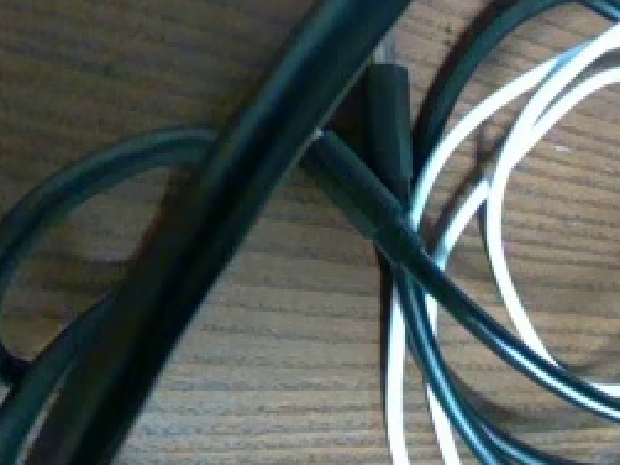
point (x=260, y=53) observed depth: 14.0 cm
point (x=557, y=307) camera distance: 17.7 cm
point (x=347, y=290) distance from viewpoint: 15.1 cm
